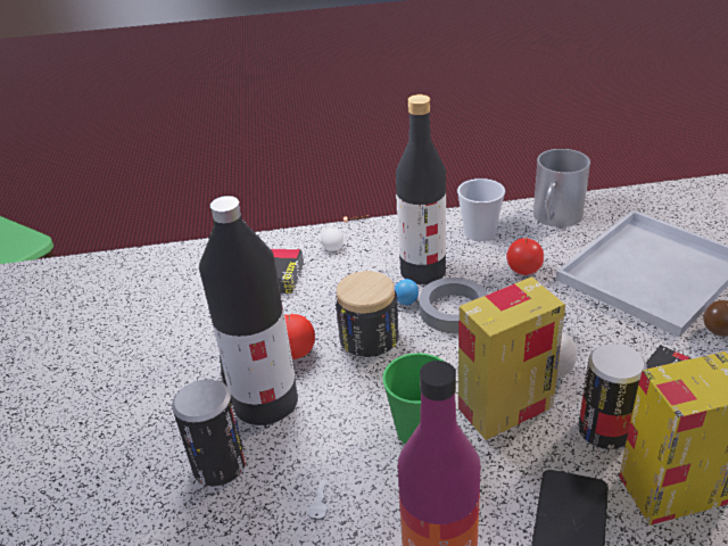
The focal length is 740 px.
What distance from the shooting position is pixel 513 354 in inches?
33.70

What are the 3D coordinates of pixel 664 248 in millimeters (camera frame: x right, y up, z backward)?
(504, 41, -1218)

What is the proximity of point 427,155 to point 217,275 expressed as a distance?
0.389 meters

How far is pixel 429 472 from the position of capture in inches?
24.97

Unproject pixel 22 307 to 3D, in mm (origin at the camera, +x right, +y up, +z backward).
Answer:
(-550, -56, -1212)

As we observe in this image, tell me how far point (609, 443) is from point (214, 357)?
55.8 centimetres

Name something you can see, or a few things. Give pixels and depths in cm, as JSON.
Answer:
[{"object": "can", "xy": [209, 431], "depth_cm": 83.7}, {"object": "bottle", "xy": [248, 317], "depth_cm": 86.3}, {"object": "box", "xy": [509, 356], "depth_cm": 85.4}]

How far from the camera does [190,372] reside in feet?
3.481

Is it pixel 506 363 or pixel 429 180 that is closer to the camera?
pixel 506 363

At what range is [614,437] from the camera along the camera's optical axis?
2.880ft

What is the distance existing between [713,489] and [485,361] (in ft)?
0.932

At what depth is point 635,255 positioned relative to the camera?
1.208 metres

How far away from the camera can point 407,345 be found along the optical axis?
3.527 ft

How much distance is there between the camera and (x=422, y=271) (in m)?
1.173

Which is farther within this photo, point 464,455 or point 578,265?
point 578,265

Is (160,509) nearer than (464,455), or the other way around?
(464,455)

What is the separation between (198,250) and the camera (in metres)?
1.311

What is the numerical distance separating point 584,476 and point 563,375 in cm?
15.6
